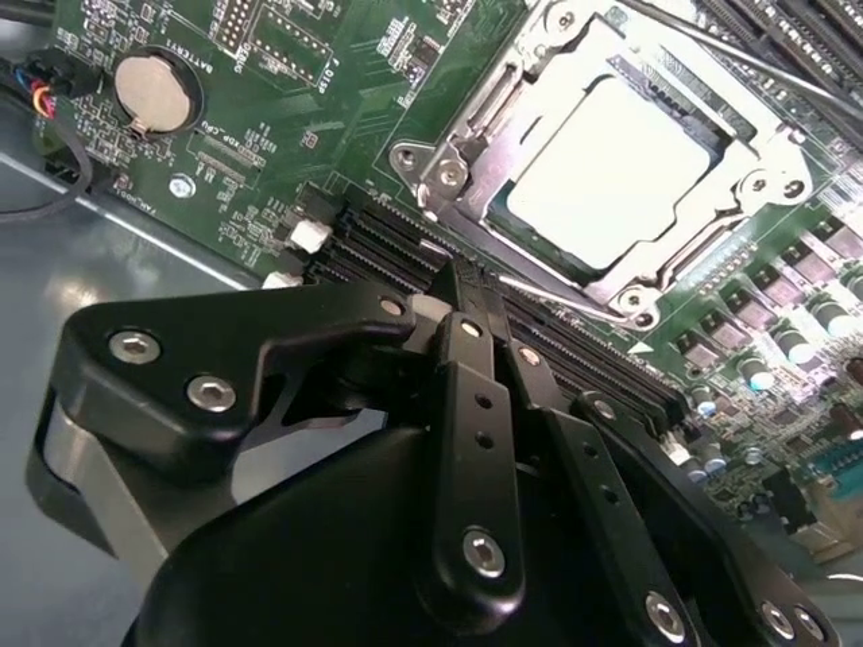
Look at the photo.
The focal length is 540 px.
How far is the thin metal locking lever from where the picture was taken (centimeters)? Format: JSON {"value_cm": 17}
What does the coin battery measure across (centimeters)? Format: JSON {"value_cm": 2}
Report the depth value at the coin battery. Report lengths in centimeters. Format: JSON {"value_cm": 14}
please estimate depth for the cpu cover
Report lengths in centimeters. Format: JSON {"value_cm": 14}
